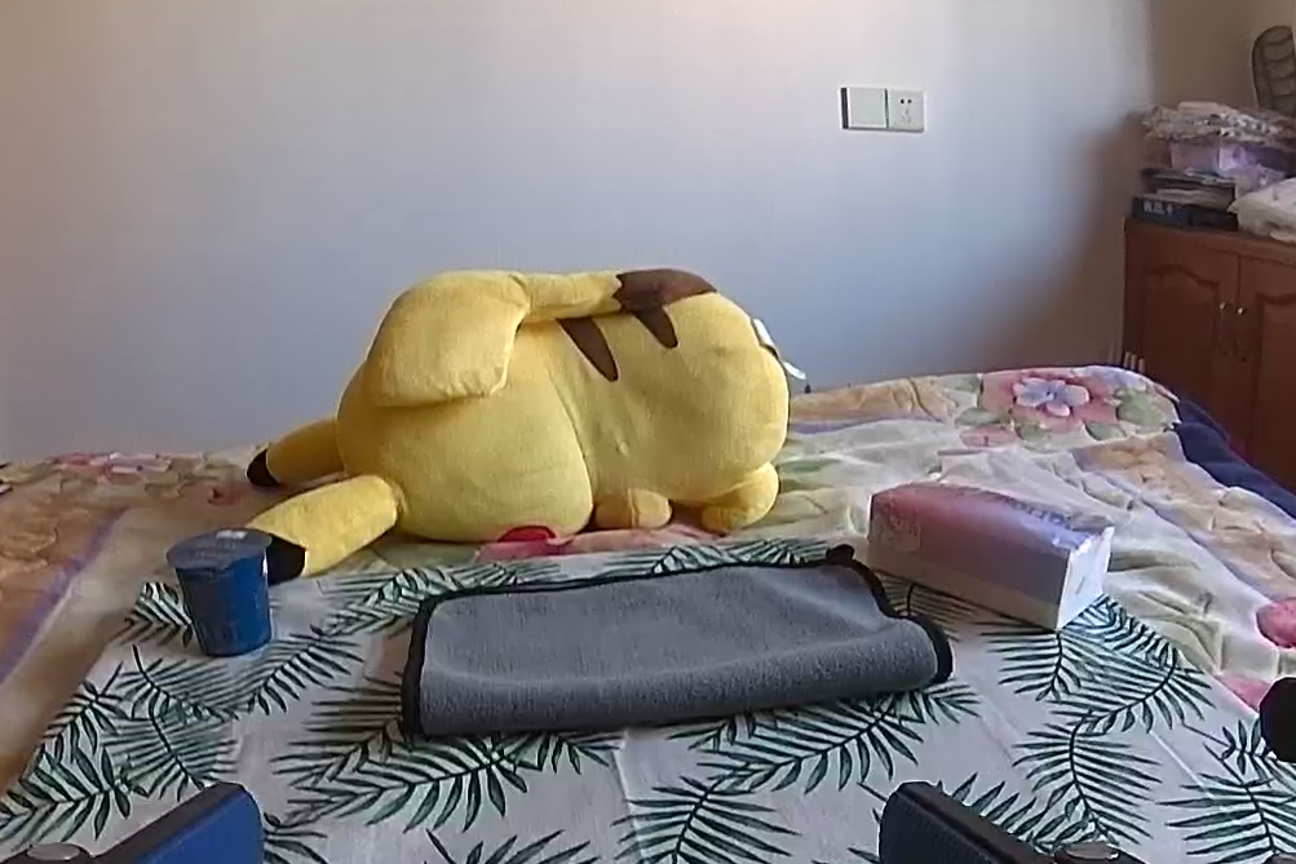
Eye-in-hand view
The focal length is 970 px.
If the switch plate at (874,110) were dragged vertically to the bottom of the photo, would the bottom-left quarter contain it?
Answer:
no
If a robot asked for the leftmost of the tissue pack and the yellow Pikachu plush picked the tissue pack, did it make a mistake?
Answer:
yes
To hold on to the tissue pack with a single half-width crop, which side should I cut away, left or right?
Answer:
left
